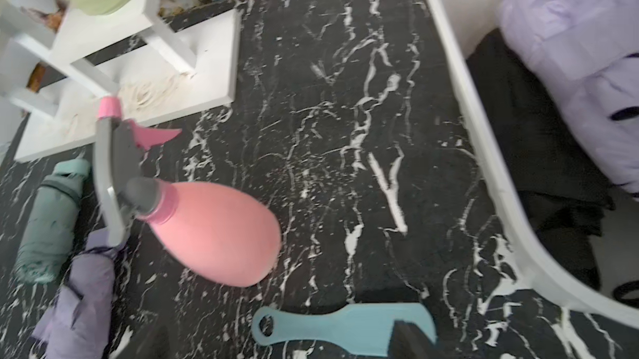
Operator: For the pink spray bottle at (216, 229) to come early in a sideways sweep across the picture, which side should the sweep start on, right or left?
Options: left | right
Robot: left
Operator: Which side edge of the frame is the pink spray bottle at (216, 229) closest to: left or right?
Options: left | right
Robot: left
